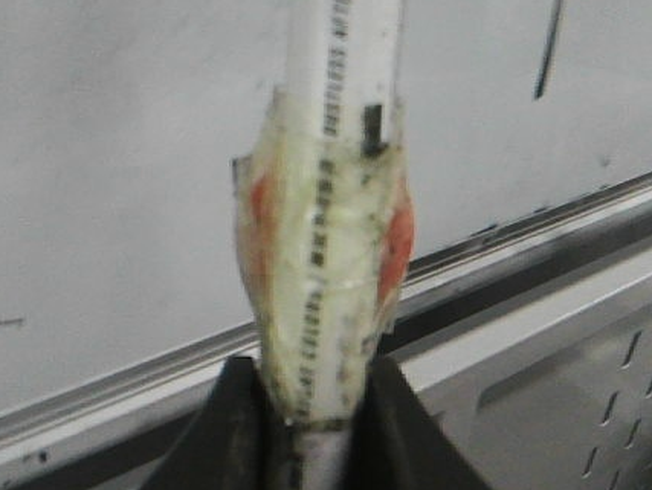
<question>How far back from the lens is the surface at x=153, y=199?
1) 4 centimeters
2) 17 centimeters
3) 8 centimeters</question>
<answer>2) 17 centimeters</answer>
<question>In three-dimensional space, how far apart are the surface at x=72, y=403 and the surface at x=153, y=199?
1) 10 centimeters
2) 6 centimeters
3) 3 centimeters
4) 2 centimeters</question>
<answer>2) 6 centimeters</answer>
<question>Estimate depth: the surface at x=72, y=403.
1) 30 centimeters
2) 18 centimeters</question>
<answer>2) 18 centimeters</answer>
